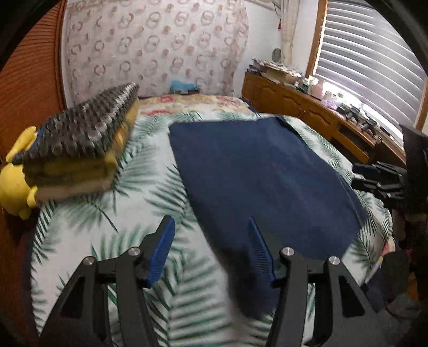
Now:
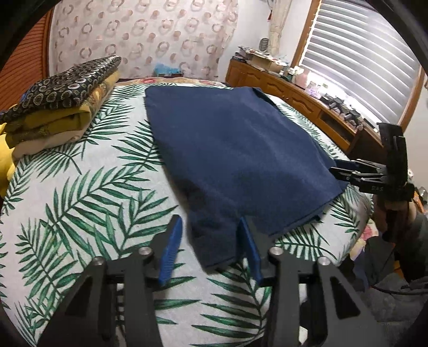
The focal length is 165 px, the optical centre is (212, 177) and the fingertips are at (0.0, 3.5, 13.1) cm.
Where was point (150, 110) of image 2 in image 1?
[177, 152]
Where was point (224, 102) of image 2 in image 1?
[251, 139]
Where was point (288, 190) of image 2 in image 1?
[312, 240]
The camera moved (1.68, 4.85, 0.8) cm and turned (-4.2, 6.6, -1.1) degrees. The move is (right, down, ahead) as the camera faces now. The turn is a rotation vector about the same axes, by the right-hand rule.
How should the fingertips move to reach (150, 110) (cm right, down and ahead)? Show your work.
Same point in image 1: (177, 152)
Lens distortion: too large to triangulate
Depth by eye ~ 22.8 cm
Right of the camera ~ -9.7 cm
Down from the camera ~ -10.5 cm
From the fingertips = (right, down, depth) - fingertips = (-9.7, -10.5, 22.8) - (0.0, 3.5, 13.1) = (-9.7, -14.0, 9.7) cm
If I closed now, would that point be between the fingertips? no
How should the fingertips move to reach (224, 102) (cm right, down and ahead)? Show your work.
Same point in image 1: (251, 139)
Lens distortion: too large to triangulate
Depth by eye ~ 26.2 cm
Right of the camera ~ 2.0 cm
Down from the camera ~ -13.0 cm
From the fingertips = (right, down, depth) - fingertips = (2.0, -13.0, 26.2) - (0.0, 3.5, 13.1) = (2.0, -16.5, 13.1) cm
If I closed now, would that point be between the fingertips? no
